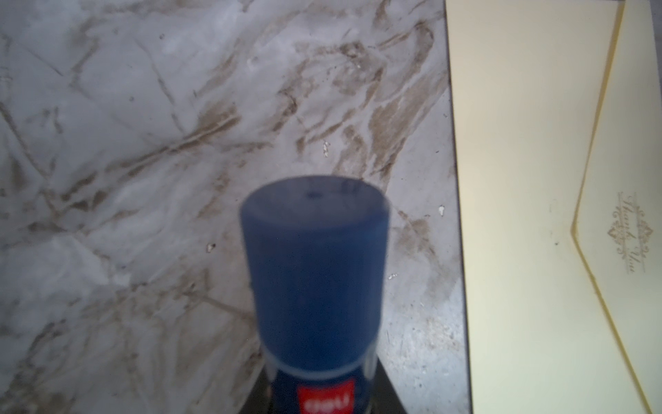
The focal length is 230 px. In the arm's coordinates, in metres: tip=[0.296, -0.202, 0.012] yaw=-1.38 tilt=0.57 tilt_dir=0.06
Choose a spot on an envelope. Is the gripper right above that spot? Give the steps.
Envelope: at (555, 84)
Where the gripper would land: (323, 347)
Gap right in the image ≈ 0.114 m
Gap up in the image ≈ 0.114 m
Image right, in the arm's axes = (cos(yaw), sin(yaw)) = (cos(-1.38), sin(-1.38)) = (0.190, -0.982)
Image up, in the arm's axes = (-sin(yaw), cos(yaw)) = (0.982, 0.190)
Move = gap right * image right + gap up * image up = 0.114 * (0.190, -0.982) + 0.114 * (0.982, 0.190) = (0.134, -0.090) m
Goal = tip + move = (0.296, -0.202) + (0.134, -0.090) = (0.430, -0.292) m
Length of the move = sqrt(0.134^2 + (-0.090)^2) = 0.161 m
Lined up (within 0.02 m)? 0.161 >= 0.02, so no
